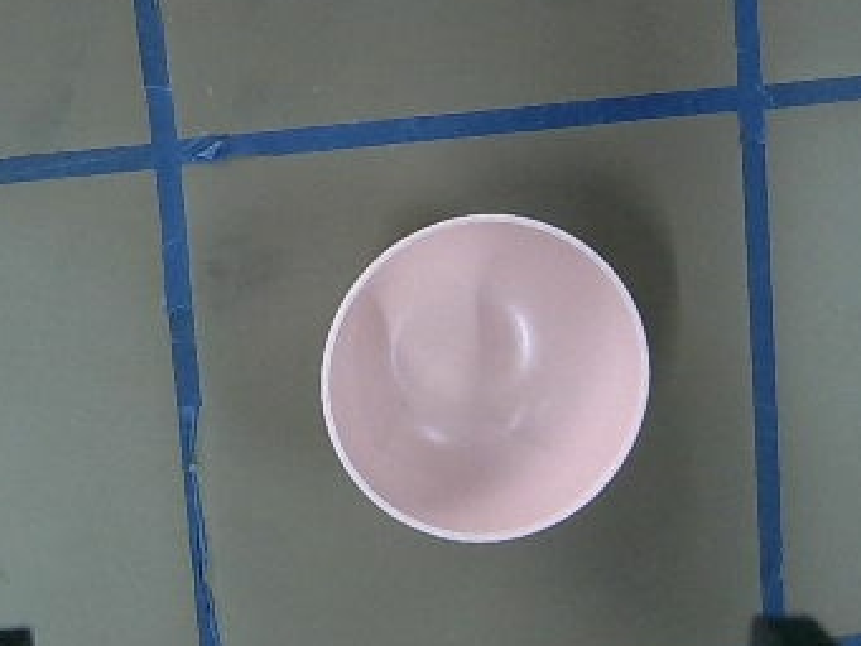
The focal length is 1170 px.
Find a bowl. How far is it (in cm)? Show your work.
Location: (486, 364)
Edges: (321, 378), (647, 378)
Apparent span = 647 - 321 = 326 px
Actual span ~ 11.8 cm
Depth = focal length * actual span / apparent span = 1170 * 11.8 / 326 = 42.3 cm
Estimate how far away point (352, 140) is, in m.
0.458
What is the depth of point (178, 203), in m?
0.455
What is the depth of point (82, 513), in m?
0.466
